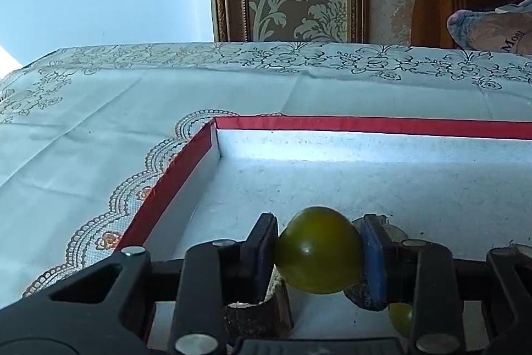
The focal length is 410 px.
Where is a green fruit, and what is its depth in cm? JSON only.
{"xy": [317, 254], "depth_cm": 13.0}
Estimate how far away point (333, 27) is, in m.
1.016
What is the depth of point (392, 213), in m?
0.253
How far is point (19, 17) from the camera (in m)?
0.654
